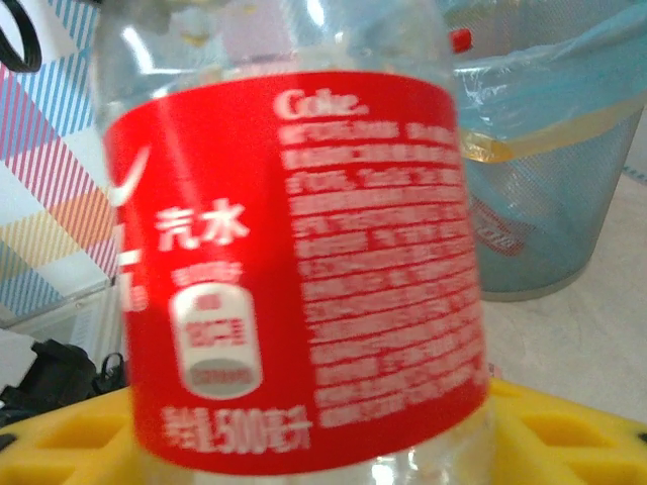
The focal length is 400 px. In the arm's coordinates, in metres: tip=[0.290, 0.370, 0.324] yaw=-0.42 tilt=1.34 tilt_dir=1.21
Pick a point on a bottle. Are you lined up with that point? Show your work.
Bottle: pixel (299, 278)
Where the gripper would land, going straight down: (325, 393)
Gap right in the picture ≈ 0.009 m, after correcting for the viewing angle (in raw pixels, the point is left of the landing spot)
Gap up in the picture ≈ -0.016 m, after correcting for the viewing angle (in raw pixels, the point is above the landing spot)
Picture right, in the arm's axes = (cos(yaw), sin(yaw)) = (cos(-0.42), sin(-0.42)) = (0.913, -0.408)
Picture up, in the arm's axes = (-sin(yaw), cos(yaw)) = (0.408, 0.913)
Move = gap right · picture right + gap up · picture up = 0.009 · (0.913, -0.408) + (-0.016) · (0.408, 0.913) = (0.002, -0.018) m
New position = tip + move = (0.290, 0.370) + (0.002, -0.018) = (0.292, 0.352) m
Distance to move = √(0.002² + (-0.018)²) = 0.018 m
Lined up (within 0.02 m)? 0.018 < 0.02, so yes
